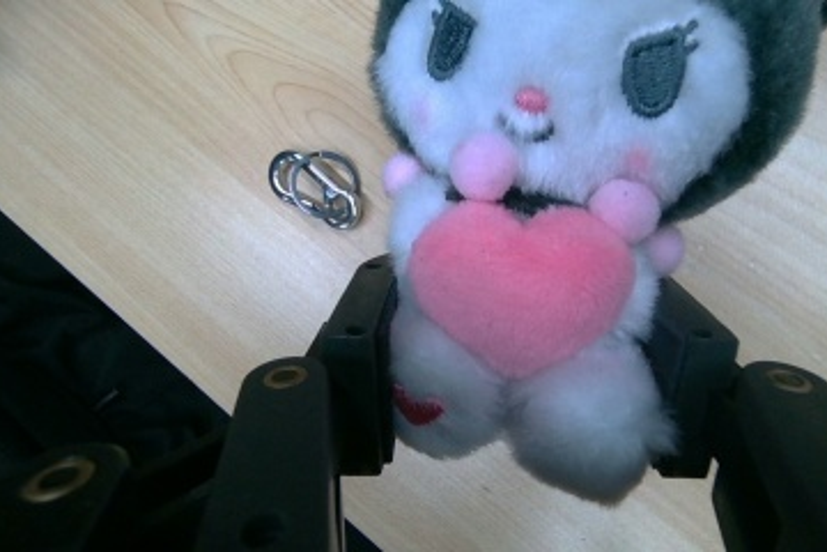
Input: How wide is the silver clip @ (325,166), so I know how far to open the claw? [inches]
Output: The silver clip @ (325,166): about 1.6 inches.
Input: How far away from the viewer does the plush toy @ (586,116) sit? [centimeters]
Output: Roughly 5.9 centimeters from the viewpoint.
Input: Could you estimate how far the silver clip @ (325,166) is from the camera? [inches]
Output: 8.9 inches, roughly.
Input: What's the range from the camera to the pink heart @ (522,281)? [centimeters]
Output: Roughly 5.7 centimeters.
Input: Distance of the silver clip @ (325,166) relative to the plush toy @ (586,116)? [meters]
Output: roughly 0.187 meters
